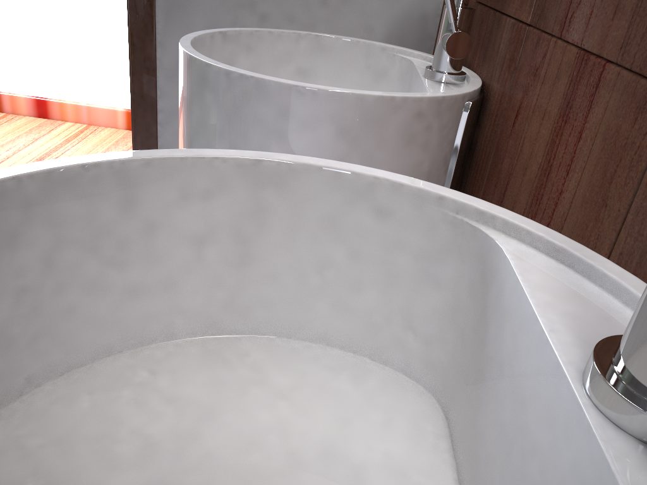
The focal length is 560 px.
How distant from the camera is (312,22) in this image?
1.20 metres

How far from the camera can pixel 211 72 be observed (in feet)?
2.11

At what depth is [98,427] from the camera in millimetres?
360

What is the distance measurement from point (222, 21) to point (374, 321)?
3.20 feet

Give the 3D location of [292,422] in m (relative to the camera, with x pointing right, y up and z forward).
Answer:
(-0.02, -0.12, 0.38)

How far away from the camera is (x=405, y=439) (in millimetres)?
383

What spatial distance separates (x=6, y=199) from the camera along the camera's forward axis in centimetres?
32

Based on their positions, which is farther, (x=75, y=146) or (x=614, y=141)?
(x=75, y=146)

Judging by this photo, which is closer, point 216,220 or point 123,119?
point 216,220

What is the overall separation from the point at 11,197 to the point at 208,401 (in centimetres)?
18

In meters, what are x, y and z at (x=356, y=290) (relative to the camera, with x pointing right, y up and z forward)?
(0.03, -0.04, 0.43)

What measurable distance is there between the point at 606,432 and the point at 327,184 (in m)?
0.24

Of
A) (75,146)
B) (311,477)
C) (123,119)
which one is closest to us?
(311,477)

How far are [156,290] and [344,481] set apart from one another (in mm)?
190

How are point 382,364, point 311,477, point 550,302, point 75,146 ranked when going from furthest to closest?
point 75,146 > point 382,364 > point 311,477 > point 550,302

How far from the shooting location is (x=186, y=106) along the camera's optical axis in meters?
0.71

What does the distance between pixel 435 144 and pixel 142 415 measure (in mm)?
459

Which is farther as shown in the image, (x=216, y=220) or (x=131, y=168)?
(x=216, y=220)

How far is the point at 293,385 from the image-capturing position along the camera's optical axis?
0.42 meters

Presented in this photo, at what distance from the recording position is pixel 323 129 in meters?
0.62

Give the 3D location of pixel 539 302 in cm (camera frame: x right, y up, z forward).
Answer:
(11, -3, 29)

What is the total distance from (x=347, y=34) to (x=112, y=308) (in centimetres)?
97

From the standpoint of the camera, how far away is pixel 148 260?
1.31 feet
